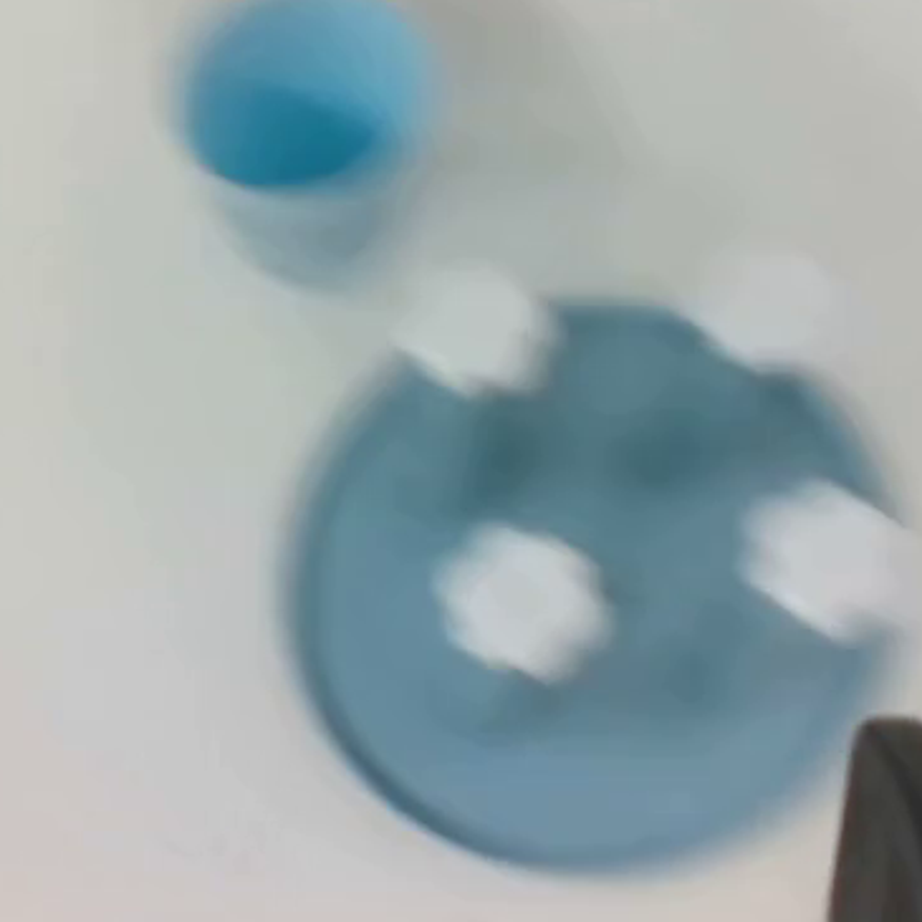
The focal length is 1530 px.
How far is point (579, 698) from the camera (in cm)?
47.4
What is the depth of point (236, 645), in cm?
48.3
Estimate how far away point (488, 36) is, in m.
0.56
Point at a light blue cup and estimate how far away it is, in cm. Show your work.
Pixel: (309, 82)
Edges: (188, 80), (405, 163)
Size in the image = √((405 − 188)² + (163 − 80)²) = 232 px
Physical size ≈ 7.0 cm
Depth = focal length × physical size ÷ size in the image = 1530 × 7.0 ÷ 232 = 46.2 cm
